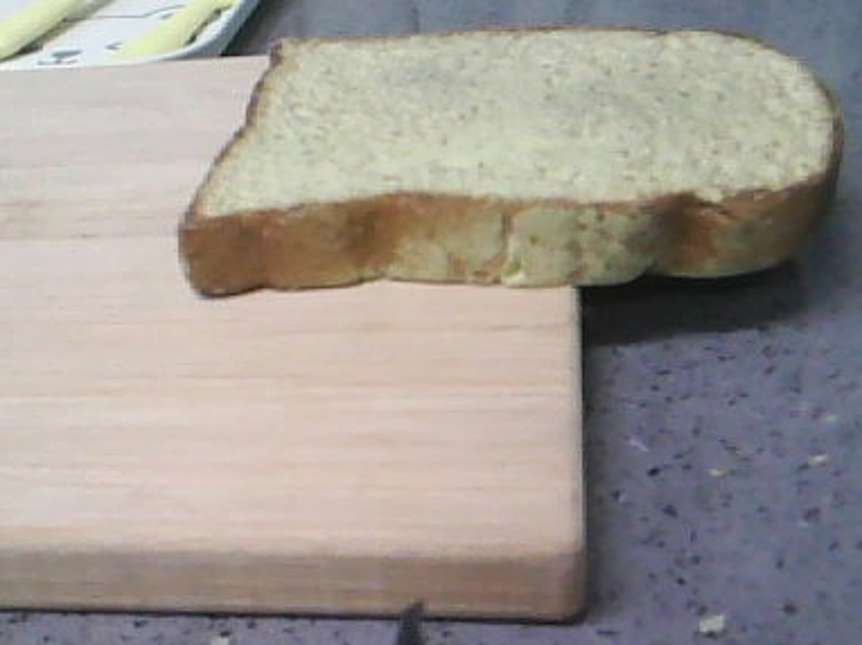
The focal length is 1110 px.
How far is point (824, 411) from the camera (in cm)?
21.6
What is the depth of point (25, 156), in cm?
31.8
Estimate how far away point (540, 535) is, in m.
0.174
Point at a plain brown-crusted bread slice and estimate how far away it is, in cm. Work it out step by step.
Location: (522, 154)
Endpoints: (210, 167), (837, 149)
Size in the image = sqrt((837 - 210)**2 + (167 - 149)**2) = 627 px
Physical size ~ 13.8 cm
Distance from the camera = focal length * physical size / size in the image = 1110 * 13.8 / 627 = 24.4 cm
